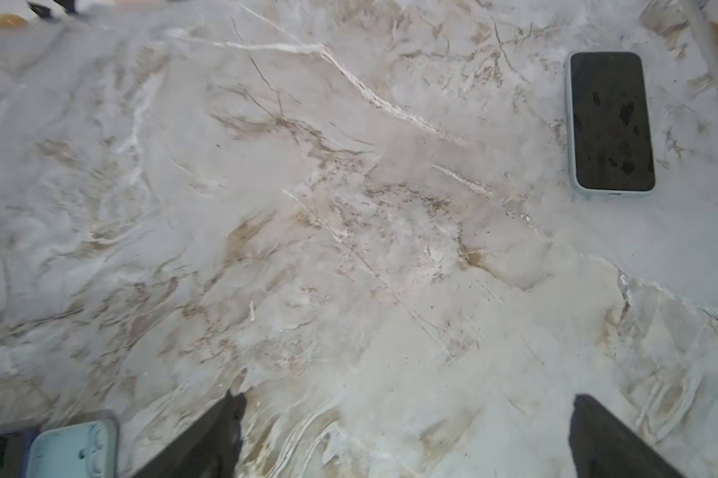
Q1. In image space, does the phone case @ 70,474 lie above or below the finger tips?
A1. The phone case @ 70,474 appears below the finger tips in the picture.

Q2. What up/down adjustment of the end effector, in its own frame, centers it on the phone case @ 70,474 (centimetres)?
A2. Move the gripper 23.4 centimetres down.

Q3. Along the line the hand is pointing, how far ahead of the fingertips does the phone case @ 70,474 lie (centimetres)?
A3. Close to 11.3 centimetres.

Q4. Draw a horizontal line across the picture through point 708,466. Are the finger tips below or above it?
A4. In the picture, the finger tips are above point 708,466.

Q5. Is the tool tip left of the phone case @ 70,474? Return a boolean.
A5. false

